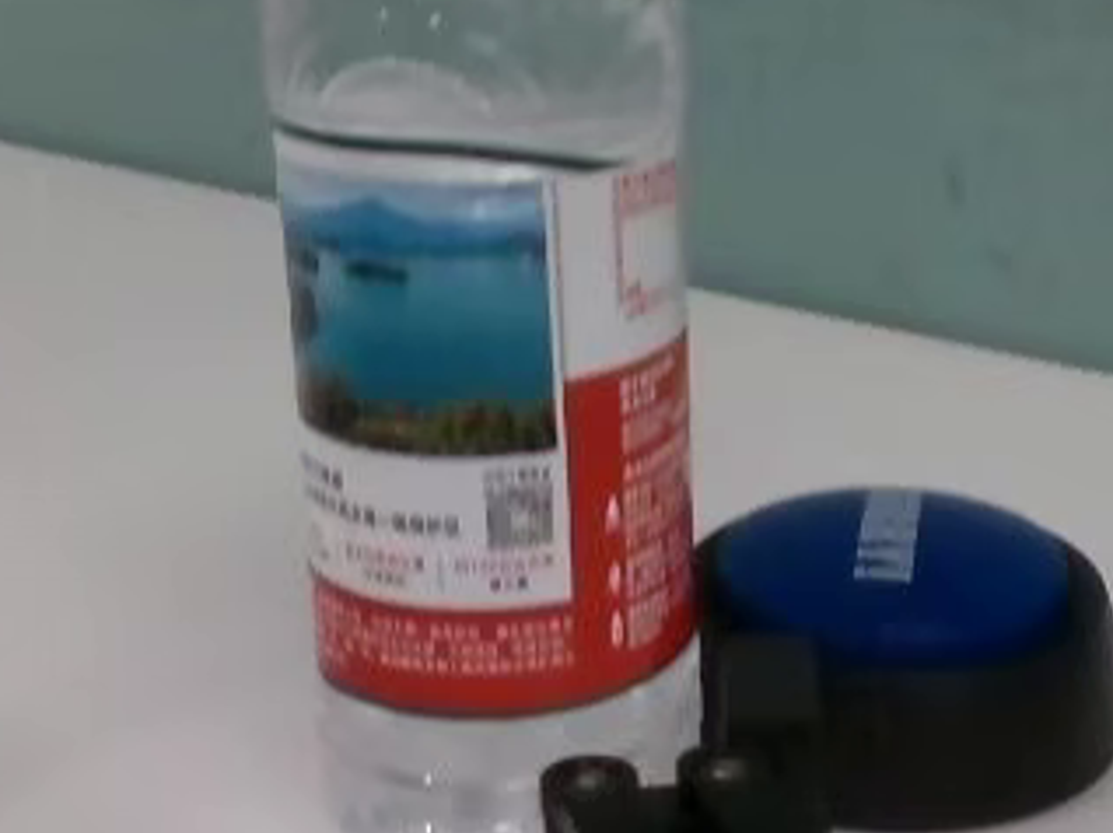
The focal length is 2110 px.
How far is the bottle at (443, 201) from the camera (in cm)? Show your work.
True size ≈ 5.9 cm
Edges: (283, 209), (681, 191)
Size in pixels = √((681 - 283)² + (209 - 191)²) = 398 px
Distance from the camera = focal length · true size / size in pixels = 2110 · 5.9 / 398 = 31.3 cm
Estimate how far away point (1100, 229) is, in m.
0.584
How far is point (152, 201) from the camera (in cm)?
77.5
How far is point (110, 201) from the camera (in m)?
0.770
